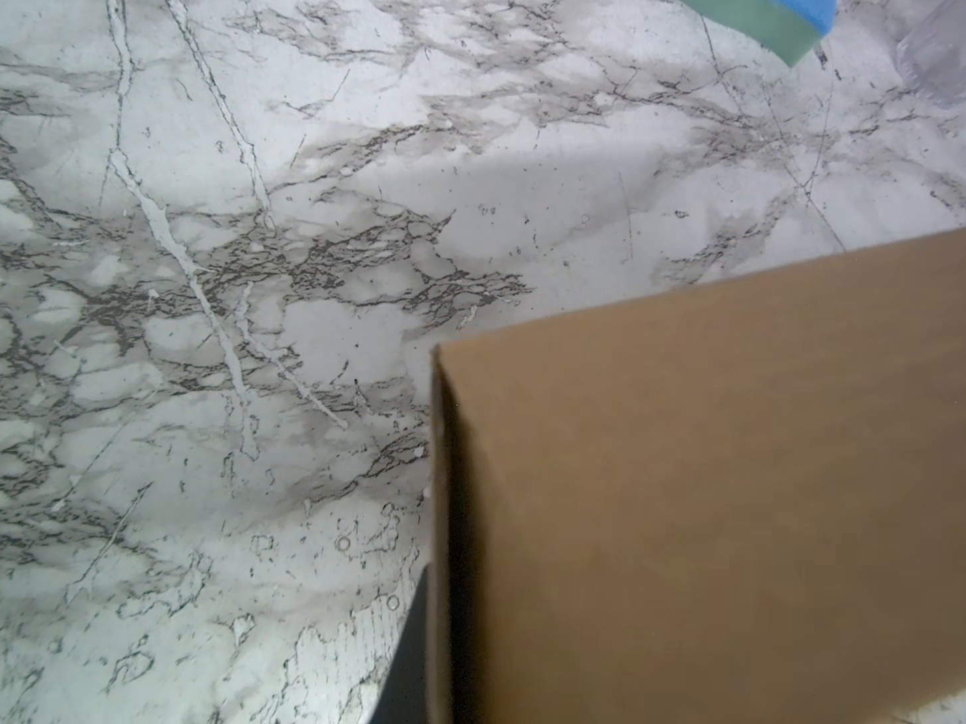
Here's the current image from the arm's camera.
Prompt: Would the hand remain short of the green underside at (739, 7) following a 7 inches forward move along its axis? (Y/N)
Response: Y.

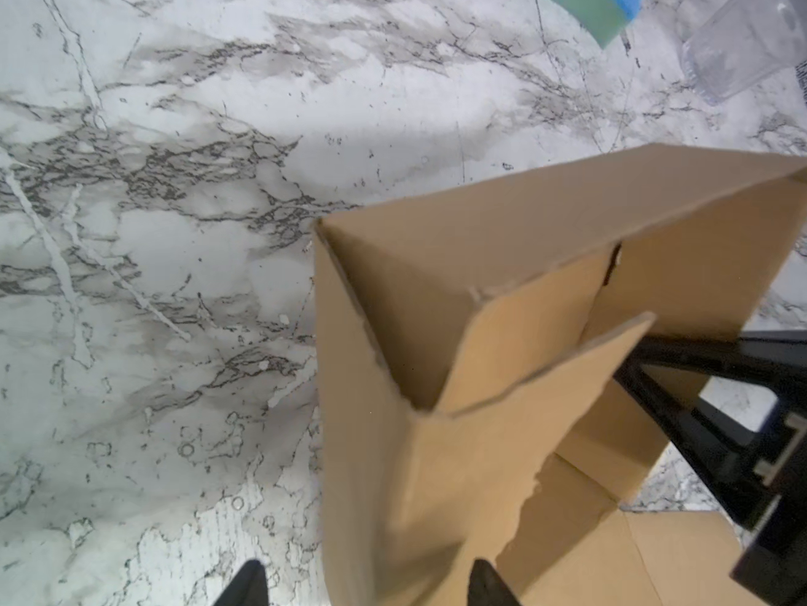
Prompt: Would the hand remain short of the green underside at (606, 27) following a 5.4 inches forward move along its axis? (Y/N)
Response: Y.

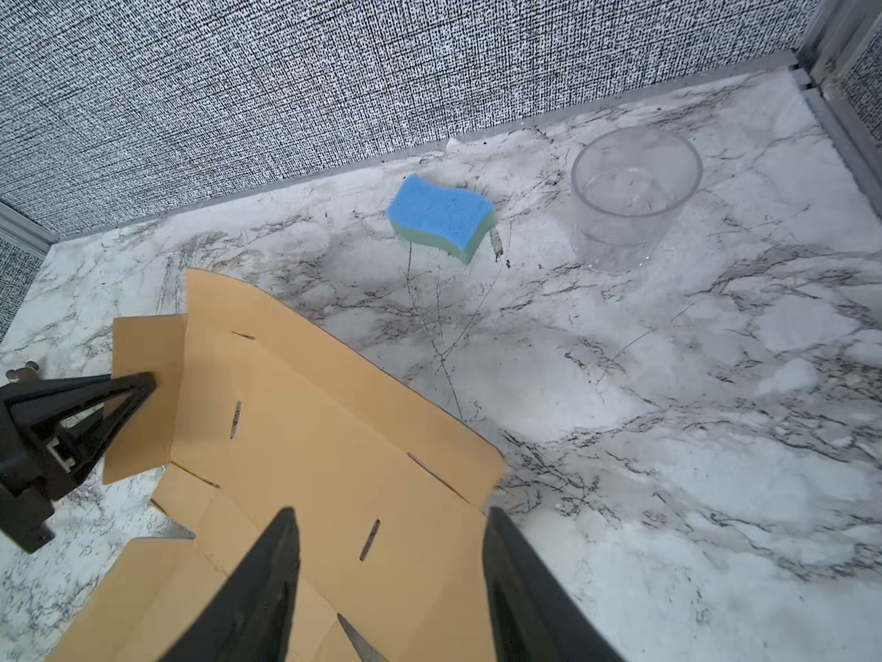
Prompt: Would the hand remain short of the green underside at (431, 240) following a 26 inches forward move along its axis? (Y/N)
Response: N.

